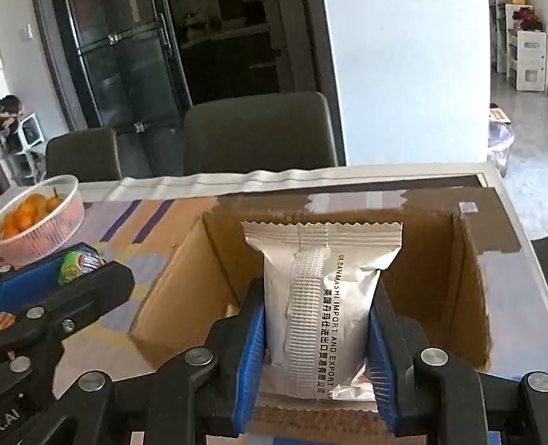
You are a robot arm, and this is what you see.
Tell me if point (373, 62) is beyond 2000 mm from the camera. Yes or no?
no
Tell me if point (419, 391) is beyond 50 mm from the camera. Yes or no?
yes
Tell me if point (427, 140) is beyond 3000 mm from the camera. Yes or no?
no
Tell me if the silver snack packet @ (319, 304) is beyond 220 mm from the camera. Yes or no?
no
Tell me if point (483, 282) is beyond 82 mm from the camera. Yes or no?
yes
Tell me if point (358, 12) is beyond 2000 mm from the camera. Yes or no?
no
